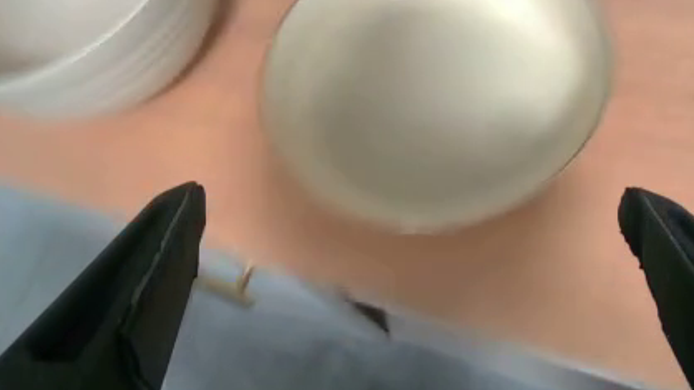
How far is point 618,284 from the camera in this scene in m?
0.203

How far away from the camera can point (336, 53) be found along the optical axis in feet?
0.876

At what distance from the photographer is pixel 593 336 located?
0.648 feet

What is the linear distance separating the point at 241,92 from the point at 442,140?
0.104 meters

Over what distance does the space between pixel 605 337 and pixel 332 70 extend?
0.166 meters

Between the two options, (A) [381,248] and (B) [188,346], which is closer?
(A) [381,248]

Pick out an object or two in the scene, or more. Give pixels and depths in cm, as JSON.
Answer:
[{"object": "dish", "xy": [439, 75], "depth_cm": 25.4}, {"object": "deep bowl", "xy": [37, 0], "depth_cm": 28.0}]

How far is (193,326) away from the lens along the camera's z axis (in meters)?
1.076

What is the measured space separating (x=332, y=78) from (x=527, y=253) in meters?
0.120

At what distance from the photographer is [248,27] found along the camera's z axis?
295 mm

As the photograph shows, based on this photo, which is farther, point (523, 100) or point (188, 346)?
point (188, 346)

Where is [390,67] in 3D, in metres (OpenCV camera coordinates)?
(0.021, -0.060, 0.259)

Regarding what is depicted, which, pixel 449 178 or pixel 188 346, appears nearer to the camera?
pixel 449 178

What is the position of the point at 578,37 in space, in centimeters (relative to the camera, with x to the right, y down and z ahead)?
(9.8, -6.7, 22.8)

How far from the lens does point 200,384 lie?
104.2cm

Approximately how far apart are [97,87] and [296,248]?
10.6 centimetres

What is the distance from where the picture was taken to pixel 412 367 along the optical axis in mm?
941

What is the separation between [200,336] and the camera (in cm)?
107.0
